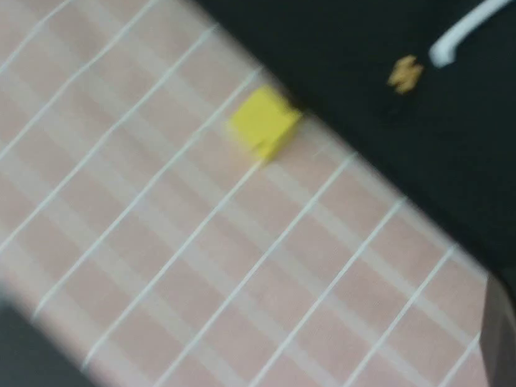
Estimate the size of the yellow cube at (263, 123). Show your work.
Actual span ≈ 4.8 cm
Edges: (241, 147), (288, 99)
Span in the image = √((288 − 241)² + (147 − 99)²) = 67 px
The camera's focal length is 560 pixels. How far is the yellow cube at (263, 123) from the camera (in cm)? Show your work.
Distance from the camera = focal length × actual span / span in the image = 560 × 4.8 / 67 = 40.1 cm
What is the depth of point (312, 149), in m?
0.406
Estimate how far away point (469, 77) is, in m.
0.408
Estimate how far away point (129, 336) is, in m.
0.384
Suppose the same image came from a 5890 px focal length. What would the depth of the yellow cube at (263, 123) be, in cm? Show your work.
Distance from the camera = focal length × actual span / span in the image = 5890 × 4.8 / 67 = 422.0 cm
